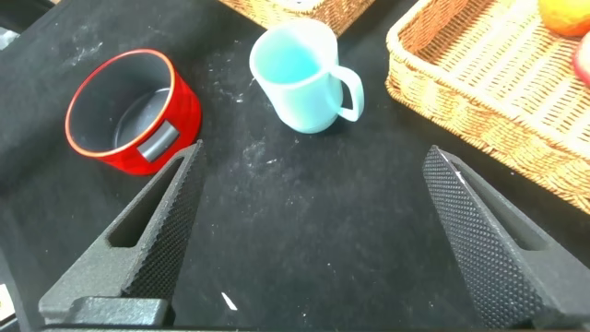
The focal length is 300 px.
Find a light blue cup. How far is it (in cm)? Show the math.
Pixel: (298, 73)
Endpoints: (277, 26), (332, 121)
Span in pixels = sqrt((332 - 277)^2 + (121 - 26)^2) = 110 px
Physical span ≈ 10.7 cm
Depth = focal length * physical span / span in pixels = 300 * 10.7 / 110 = 29.2 cm
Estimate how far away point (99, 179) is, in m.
0.394
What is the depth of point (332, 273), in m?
0.277
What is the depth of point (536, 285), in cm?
6.7
